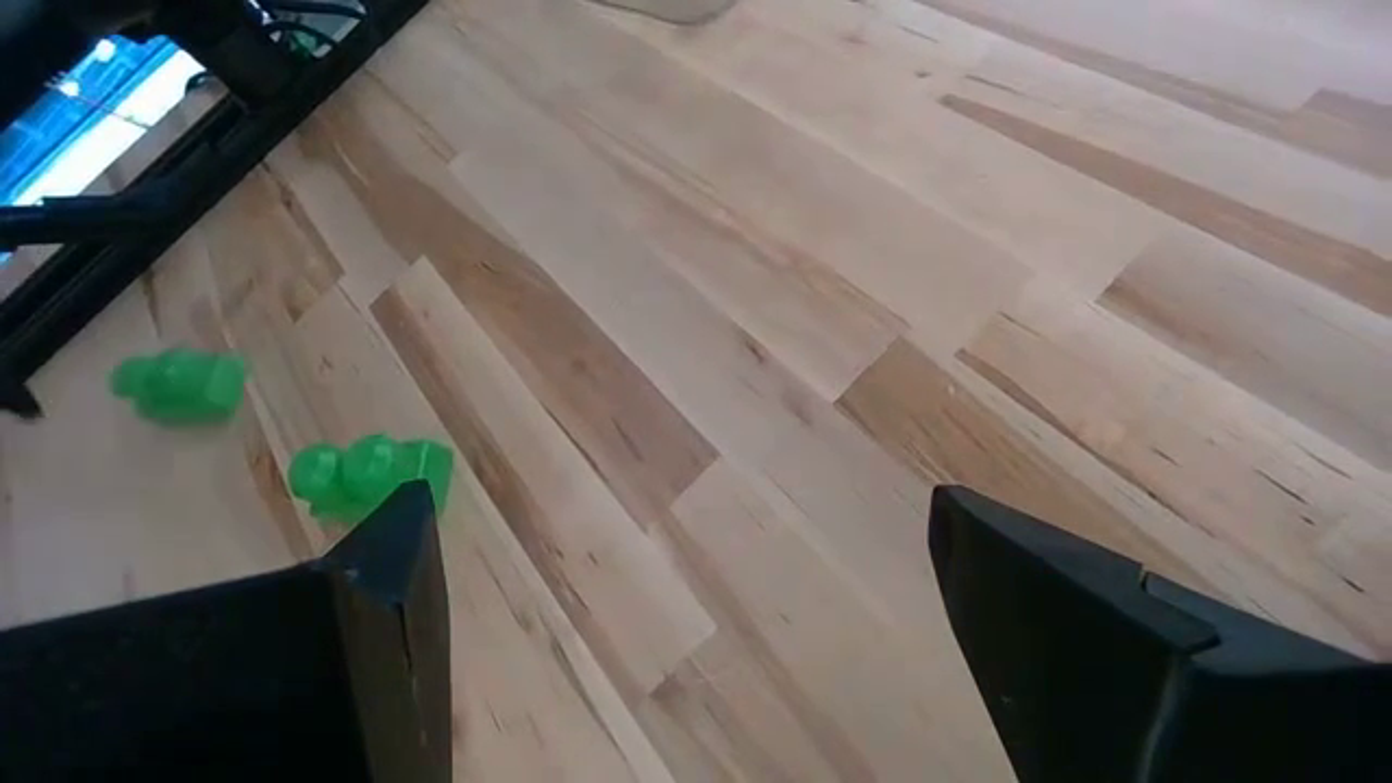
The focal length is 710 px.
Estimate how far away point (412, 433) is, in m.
0.35
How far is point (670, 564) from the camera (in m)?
0.27
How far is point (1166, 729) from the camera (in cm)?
6.1
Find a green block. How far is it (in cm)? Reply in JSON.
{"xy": [344, 479], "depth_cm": 30.6}
